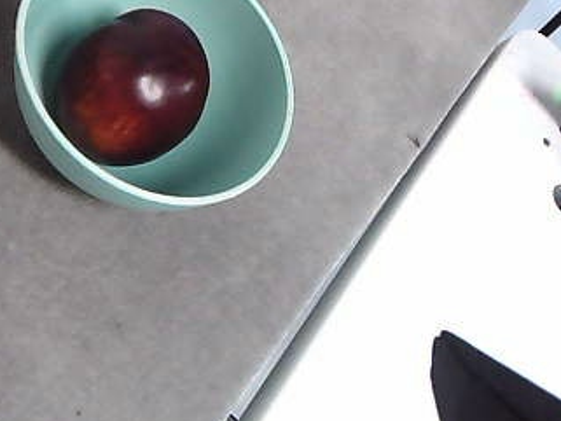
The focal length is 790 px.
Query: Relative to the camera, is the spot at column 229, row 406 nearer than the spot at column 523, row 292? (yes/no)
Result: yes
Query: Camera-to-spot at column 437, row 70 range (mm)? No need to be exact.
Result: 480
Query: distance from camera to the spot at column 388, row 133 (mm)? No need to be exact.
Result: 442
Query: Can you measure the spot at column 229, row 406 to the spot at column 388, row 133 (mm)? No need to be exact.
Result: 180
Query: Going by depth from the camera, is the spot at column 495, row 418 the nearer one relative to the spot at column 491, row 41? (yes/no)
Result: yes
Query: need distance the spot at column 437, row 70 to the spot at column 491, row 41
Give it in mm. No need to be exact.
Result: 58
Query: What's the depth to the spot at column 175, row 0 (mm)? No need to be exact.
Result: 360
